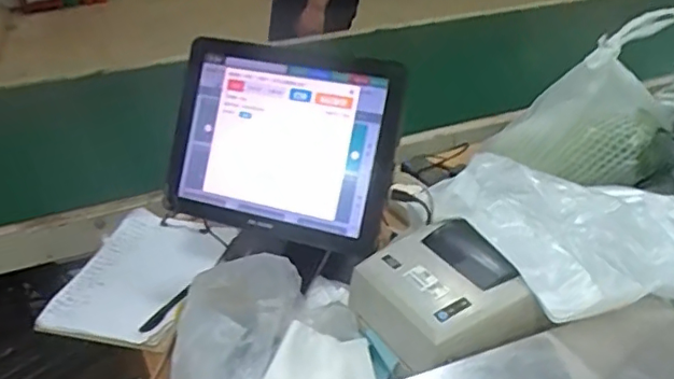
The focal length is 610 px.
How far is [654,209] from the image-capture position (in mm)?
899

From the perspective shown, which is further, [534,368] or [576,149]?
[576,149]

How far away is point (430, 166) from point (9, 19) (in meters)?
1.50

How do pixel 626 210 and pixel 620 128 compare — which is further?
pixel 620 128

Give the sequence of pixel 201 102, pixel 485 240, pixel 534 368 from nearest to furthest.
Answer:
pixel 534 368 < pixel 485 240 < pixel 201 102

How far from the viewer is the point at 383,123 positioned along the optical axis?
88.3 cm

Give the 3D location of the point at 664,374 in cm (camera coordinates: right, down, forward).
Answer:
(36.2, 20.4, 67.6)

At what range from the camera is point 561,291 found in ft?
2.52

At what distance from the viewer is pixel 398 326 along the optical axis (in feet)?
2.52

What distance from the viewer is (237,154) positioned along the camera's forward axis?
94.4 centimetres

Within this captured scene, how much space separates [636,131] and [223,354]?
0.80 m

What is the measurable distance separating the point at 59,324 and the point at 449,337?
0.56m

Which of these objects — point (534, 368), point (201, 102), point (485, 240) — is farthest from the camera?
point (201, 102)

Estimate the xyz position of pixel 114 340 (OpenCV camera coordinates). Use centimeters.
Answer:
(-32.0, 21.8, 88.2)

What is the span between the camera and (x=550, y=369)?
0.68 m

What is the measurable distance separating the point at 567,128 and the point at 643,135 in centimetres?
12.4

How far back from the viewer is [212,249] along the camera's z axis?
40.76 inches

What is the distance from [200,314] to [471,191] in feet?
1.41

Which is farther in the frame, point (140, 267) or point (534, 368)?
point (140, 267)

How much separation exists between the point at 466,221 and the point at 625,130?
42.7cm

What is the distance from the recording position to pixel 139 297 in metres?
0.96

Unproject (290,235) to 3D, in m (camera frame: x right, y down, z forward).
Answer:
(-0.071, 0.069, 0.925)

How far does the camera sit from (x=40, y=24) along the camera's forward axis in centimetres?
225.9
